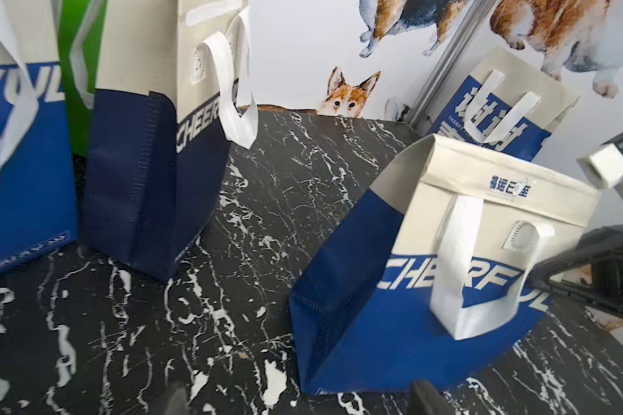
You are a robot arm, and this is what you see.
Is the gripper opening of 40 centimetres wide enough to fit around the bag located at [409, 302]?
Yes.

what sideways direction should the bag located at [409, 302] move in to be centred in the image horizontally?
Left.

